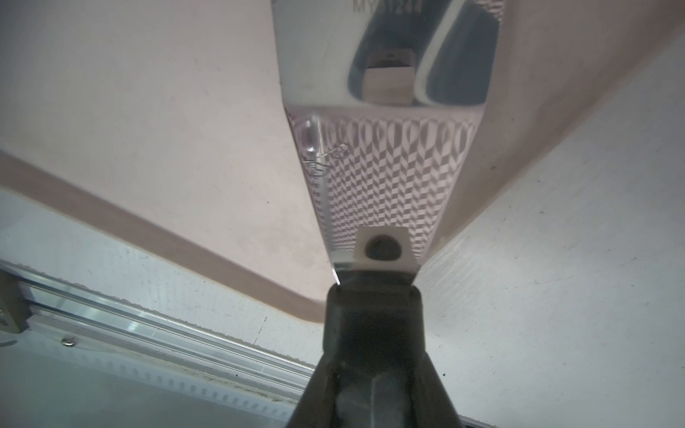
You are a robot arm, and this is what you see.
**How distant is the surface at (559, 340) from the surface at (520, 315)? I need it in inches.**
1.7 inches.

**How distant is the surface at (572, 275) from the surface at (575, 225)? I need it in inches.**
1.4 inches.

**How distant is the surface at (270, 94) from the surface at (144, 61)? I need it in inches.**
1.8 inches.

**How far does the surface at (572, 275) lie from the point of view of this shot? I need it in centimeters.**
13.5 centimeters.

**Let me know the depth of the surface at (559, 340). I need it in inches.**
6.7 inches.

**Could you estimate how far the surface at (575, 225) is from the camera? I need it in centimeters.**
11.7 centimeters.

